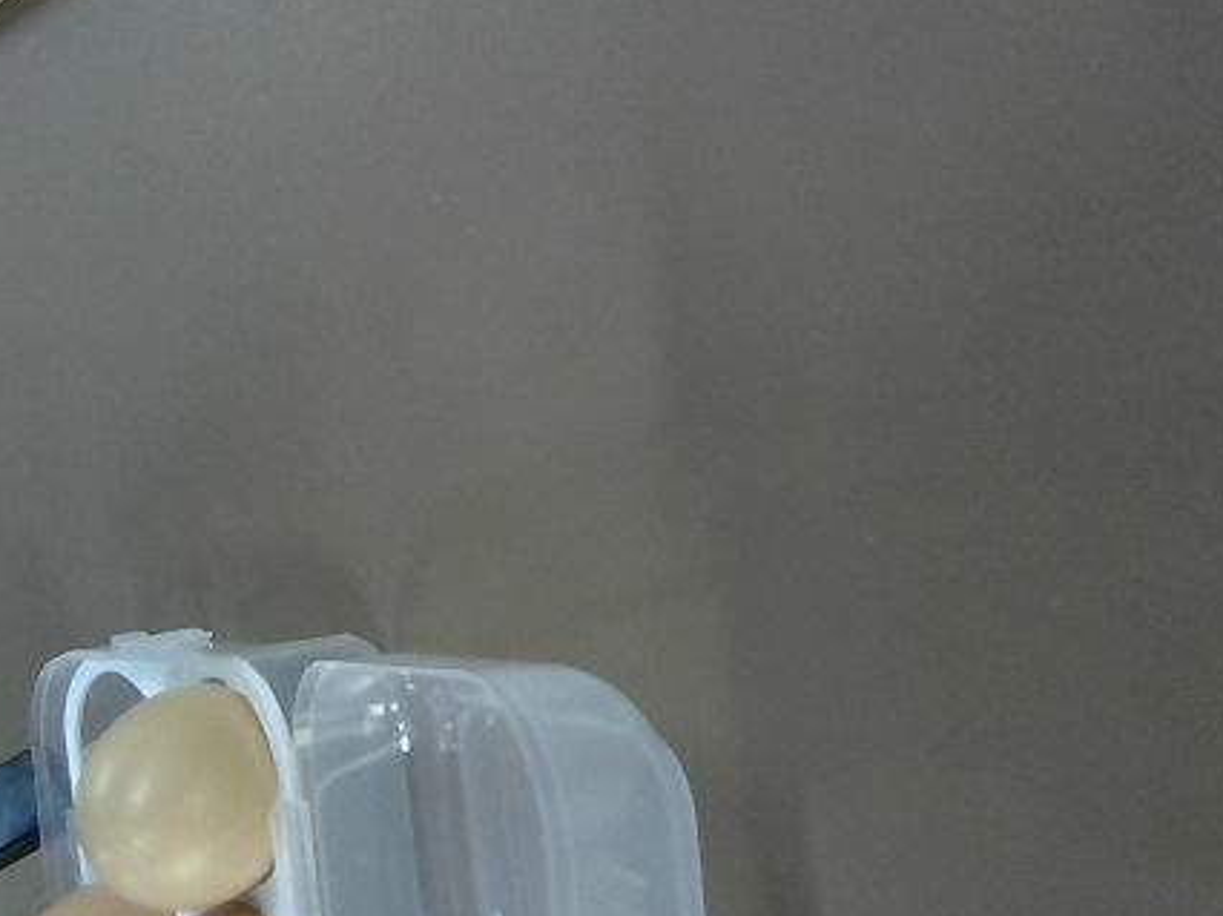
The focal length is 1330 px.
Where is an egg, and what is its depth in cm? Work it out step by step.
Location: (176, 788)
Edges: (177, 690), (177, 908)
Size in pixels = 908 − 690 = 218 px
Real size ≈ 4.2 cm
Depth = focal length × real size ÷ size in pixels = 1330 × 4.2 ÷ 218 = 25.6 cm
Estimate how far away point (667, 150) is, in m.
0.23
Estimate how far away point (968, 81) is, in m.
0.19
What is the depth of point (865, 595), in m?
0.21
